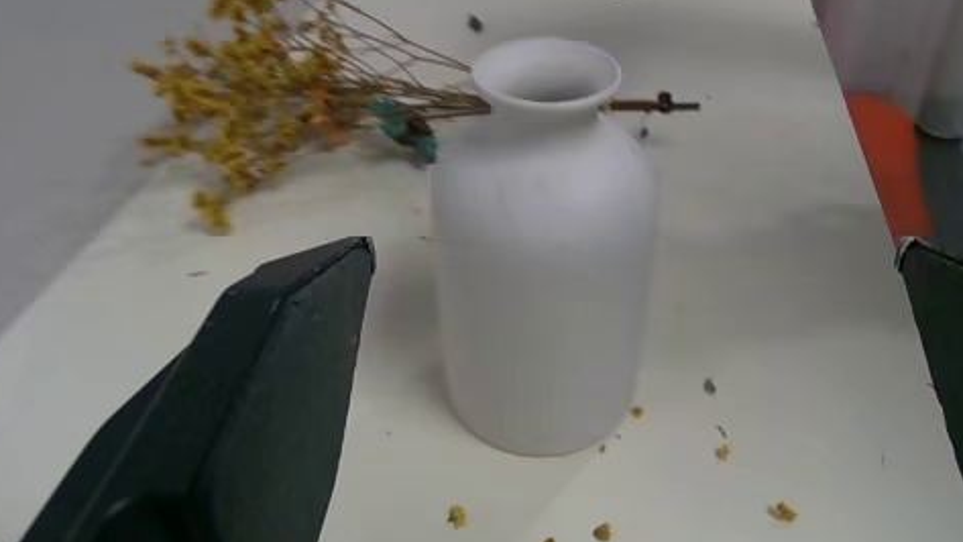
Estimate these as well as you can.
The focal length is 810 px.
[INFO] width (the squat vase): 2.8 inches
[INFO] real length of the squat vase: 5.6 inches
